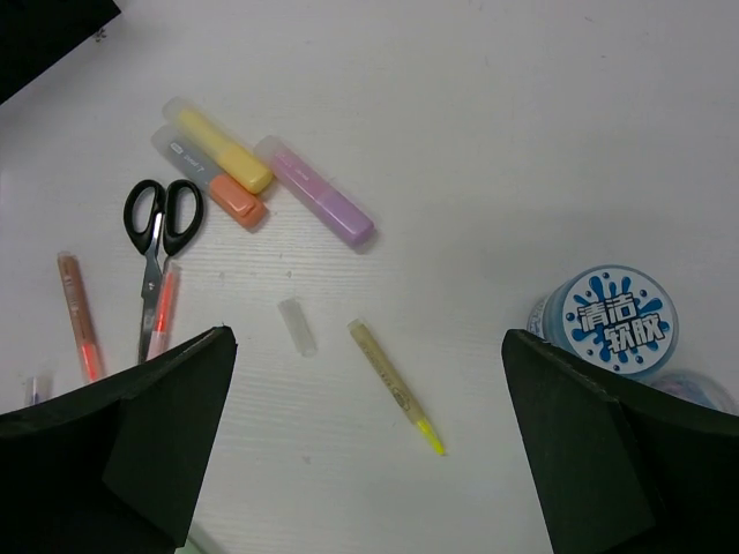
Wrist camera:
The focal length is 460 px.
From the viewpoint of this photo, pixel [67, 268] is 354 mm away.
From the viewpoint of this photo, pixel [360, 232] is 327 mm away.
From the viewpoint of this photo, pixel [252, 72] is 389 mm away.
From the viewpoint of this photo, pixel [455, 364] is 314 mm away.
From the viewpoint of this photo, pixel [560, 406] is 104 mm away.
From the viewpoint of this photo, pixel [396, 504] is 297 mm away.
